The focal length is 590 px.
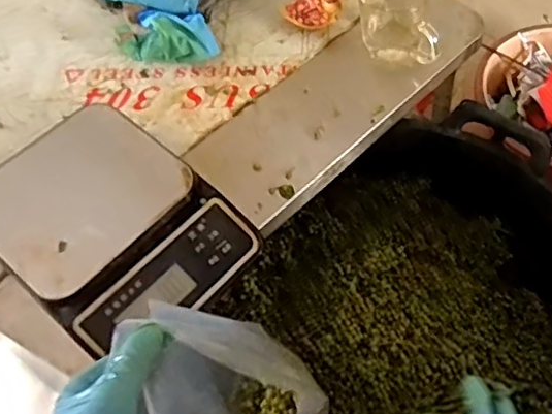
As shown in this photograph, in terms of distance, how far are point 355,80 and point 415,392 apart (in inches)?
12.61

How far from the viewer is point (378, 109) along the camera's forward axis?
0.604 m

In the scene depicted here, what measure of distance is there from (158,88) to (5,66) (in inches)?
6.67

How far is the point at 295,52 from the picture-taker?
0.657 m

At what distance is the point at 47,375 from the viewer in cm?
50.5

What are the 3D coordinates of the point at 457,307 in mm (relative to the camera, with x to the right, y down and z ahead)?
(187, 102, 594)

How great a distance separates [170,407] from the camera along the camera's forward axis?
424 mm

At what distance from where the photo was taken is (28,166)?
1.858 feet

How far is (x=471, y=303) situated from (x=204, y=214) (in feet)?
0.927

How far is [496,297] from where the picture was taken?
644 mm

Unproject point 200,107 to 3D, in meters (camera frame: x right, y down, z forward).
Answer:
(-0.073, -0.106, 0.640)

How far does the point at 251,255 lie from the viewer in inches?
21.29

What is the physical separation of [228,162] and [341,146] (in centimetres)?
11.1

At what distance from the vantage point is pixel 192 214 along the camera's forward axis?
538 mm

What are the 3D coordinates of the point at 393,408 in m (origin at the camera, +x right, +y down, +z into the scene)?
(0.106, 0.173, 0.530)

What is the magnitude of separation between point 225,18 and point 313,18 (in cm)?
11.0

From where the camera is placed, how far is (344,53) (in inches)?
25.95

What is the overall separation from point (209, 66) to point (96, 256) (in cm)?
24.8
